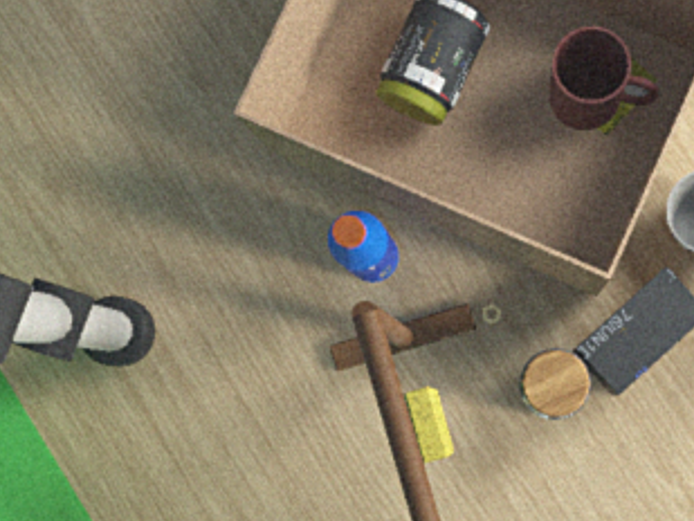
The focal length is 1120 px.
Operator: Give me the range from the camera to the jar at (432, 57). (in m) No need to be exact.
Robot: The jar at (432, 57) sits about 1.2 m away.
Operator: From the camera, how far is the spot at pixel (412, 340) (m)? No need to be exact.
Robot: Somewhere near 1.2 m.
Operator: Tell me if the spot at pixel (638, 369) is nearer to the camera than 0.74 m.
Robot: no
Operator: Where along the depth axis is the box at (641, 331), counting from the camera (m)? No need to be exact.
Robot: I'd estimate 1.1 m.
